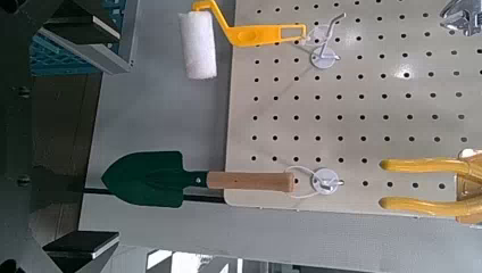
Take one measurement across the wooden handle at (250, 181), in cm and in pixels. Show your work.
Physical size ≈ 8.8 cm
Endpoints: (207, 181), (293, 182)
Apparent size = √((293 - 207)² + (182 - 181)²) = 86 px
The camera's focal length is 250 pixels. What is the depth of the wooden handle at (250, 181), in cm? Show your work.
Depth = focal length × physical size / apparent size = 250 × 8.8 / 86 = 25.6 cm
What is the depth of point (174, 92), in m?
0.420
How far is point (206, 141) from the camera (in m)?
0.392
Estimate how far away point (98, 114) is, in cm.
44.4
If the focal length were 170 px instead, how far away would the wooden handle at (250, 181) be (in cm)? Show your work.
Depth = focal length × physical size / apparent size = 170 × 8.8 / 86 = 17.4 cm
